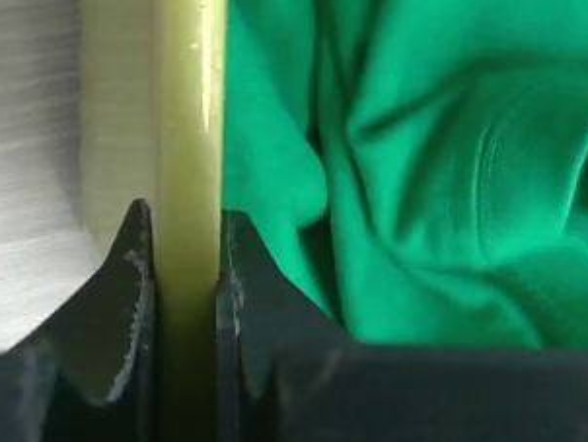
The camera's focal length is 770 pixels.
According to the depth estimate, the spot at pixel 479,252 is 9.5 inches from the camera.
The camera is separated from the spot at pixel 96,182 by 10.1 inches.
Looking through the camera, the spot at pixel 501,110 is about 9.4 inches away.
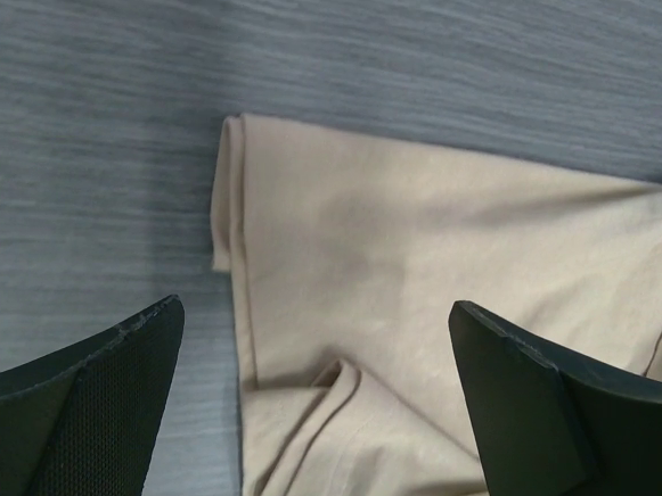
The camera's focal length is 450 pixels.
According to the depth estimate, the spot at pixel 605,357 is 9.5 inches from the camera.
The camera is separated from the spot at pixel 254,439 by 7.1 inches.
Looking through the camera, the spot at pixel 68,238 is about 6.0 inches away.
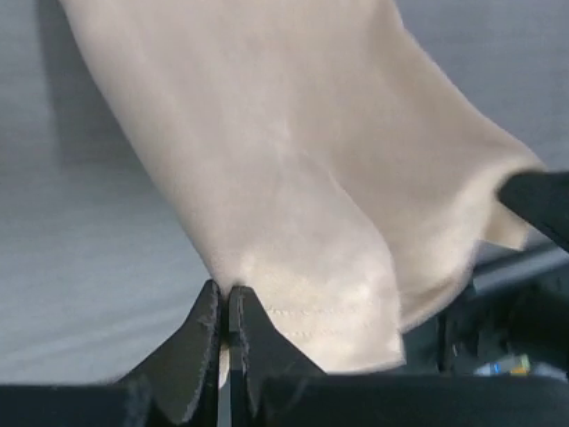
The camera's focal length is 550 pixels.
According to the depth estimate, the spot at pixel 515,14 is 16.3 inches from the camera.
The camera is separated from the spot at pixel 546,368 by 17.6 inches.
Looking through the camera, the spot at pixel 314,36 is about 12.3 inches away.
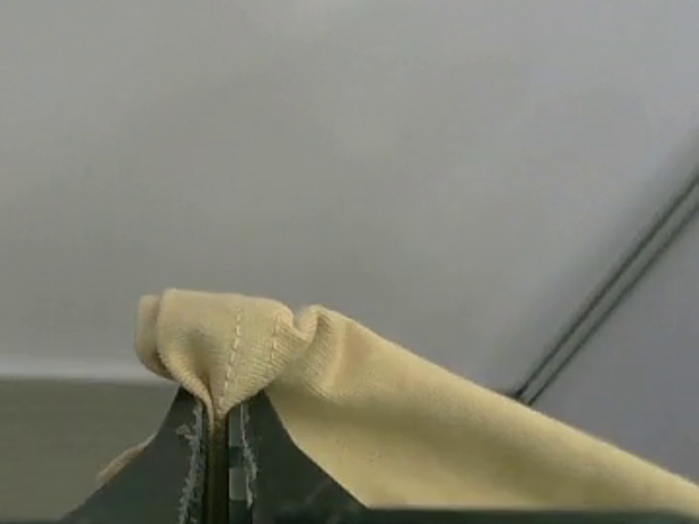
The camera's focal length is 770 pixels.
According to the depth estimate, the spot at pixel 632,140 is 34.7 inches from the camera.
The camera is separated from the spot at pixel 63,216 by 25.1 inches.
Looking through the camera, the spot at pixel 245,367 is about 5.3 inches away.
